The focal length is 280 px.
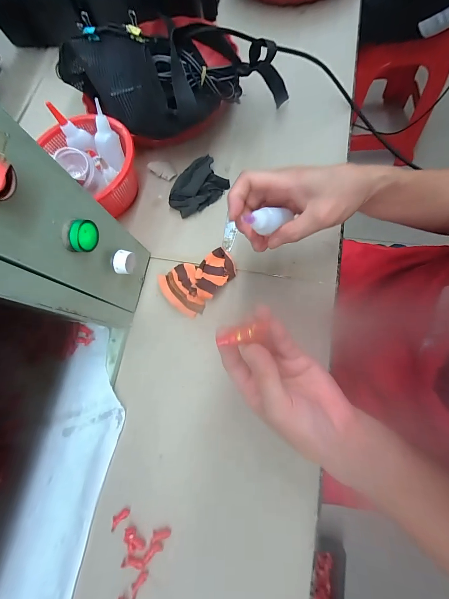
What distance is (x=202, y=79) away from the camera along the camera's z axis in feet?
1.03

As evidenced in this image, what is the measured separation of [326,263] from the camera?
34.3 cm

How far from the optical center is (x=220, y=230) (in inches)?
15.80

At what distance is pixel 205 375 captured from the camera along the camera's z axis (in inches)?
13.26

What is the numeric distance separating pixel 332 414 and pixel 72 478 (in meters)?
0.28

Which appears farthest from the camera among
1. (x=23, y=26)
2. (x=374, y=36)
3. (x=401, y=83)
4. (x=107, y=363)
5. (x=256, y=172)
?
(x=401, y=83)

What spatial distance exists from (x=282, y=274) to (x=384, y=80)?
52.53 inches

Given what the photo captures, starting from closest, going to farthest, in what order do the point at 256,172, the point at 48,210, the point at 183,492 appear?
1. the point at 48,210
2. the point at 256,172
3. the point at 183,492

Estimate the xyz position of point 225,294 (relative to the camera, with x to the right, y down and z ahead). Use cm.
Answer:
(0.2, -0.8, 35.4)

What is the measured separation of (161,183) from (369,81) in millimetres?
856

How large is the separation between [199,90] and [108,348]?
33.2 cm

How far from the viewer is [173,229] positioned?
391 millimetres

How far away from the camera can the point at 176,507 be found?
1.007 ft

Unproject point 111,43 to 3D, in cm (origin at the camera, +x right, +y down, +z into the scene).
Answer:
(-15.4, -35.1, 35.7)

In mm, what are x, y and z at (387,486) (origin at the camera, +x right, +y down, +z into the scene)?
(129, 145, 228)

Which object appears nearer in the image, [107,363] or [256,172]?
[256,172]

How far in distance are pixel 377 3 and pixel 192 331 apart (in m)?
0.85

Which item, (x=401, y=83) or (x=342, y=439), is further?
(x=401, y=83)

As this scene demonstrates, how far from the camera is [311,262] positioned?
348 millimetres

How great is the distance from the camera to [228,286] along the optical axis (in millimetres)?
355

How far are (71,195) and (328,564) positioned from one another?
3.588ft

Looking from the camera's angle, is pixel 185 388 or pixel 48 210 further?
pixel 185 388

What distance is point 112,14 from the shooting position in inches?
17.51
